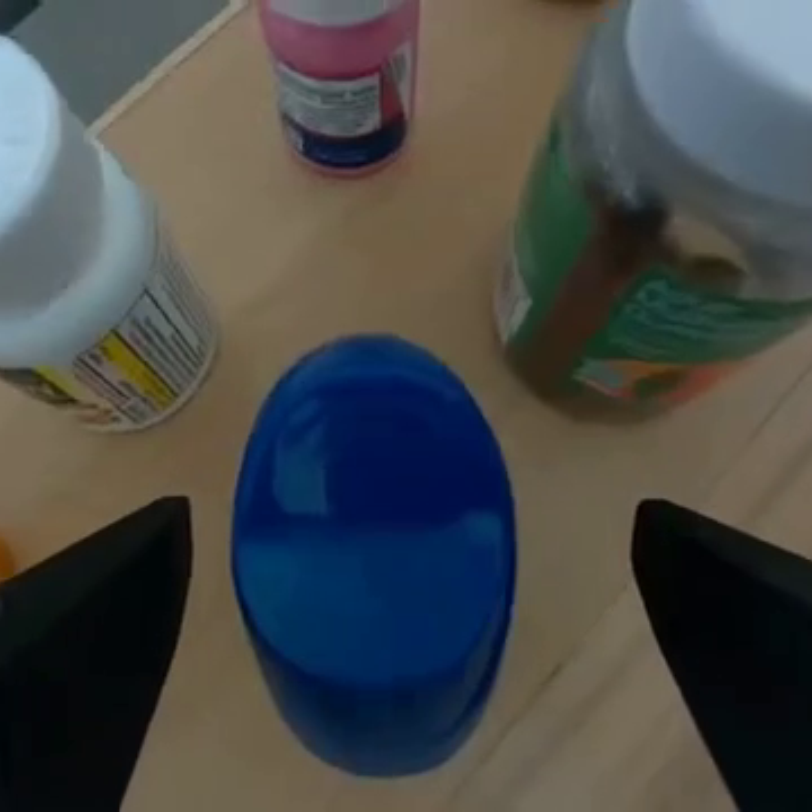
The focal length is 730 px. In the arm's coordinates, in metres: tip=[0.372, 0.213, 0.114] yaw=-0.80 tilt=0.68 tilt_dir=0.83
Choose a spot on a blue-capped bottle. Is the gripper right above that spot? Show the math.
Blue-capped bottle: pixel (373, 542)
Going straight down, the gripper lands at: (428, 540)
Error right in the image ~ -0.008 m
Error up in the image ~ -0.003 m
Image right, in the arm's axes = (cos(yaw), sin(yaw)) = (cos(-0.80), sin(-0.80)) = (0.697, -0.717)
Image up, in the arm's axes = (-sin(yaw), cos(yaw)) = (0.717, 0.697)
Move = error right * image right + error up * image up = -0.008 * (0.697, -0.717) + (-0.003) * (0.717, 0.697) = (-0.008, 0.004) m
New position = tip + move = (0.372, 0.213) + (-0.008, 0.004) = (0.364, 0.217) m
Distance to move = sqrt((-0.008)**2 + 0.004**2) = 0.009 m
Lined up (within 0.02 m)? 0.009 < 0.02, so yes
